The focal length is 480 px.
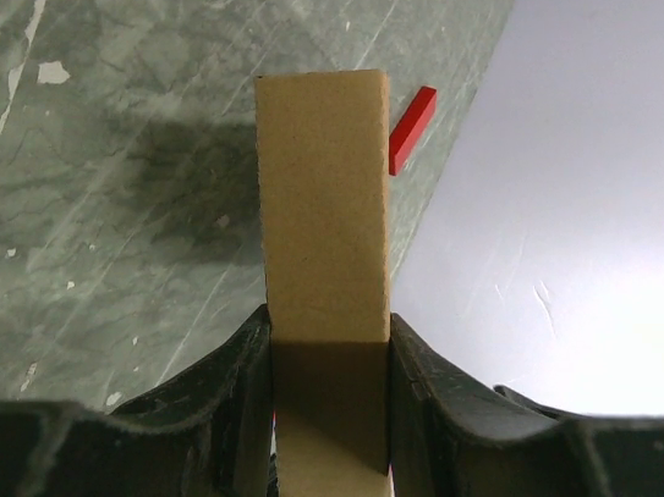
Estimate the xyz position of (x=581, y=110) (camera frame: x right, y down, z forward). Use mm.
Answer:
(350, -194, 667)

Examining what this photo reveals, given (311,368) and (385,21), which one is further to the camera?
(385,21)

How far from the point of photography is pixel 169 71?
16.8cm

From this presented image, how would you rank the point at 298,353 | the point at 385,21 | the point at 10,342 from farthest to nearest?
the point at 385,21
the point at 10,342
the point at 298,353

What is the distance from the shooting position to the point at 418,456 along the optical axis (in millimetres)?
79

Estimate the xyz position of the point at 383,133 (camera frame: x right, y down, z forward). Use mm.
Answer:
(11, -26, 107)

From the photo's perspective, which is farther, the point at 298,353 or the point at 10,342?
the point at 10,342

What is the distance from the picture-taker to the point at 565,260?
2.170 ft

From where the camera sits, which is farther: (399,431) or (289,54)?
(289,54)

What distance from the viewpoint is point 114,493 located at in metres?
0.039

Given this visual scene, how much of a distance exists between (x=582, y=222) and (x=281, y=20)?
582 millimetres

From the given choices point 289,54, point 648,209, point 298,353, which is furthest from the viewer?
point 648,209

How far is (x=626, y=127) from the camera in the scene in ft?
2.124

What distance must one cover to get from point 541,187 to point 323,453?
646 mm

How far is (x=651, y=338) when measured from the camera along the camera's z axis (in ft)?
2.039

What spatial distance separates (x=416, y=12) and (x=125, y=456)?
14.66 inches

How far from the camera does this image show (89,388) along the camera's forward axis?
0.195m

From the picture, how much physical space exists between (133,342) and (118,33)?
0.126 meters

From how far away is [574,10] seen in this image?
680 mm

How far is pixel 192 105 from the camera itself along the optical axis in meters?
0.185

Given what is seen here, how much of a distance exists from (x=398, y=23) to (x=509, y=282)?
46.0 centimetres

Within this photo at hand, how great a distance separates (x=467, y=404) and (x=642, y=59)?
2.479ft

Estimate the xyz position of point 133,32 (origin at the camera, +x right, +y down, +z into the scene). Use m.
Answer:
(-0.061, -0.067, 0.149)
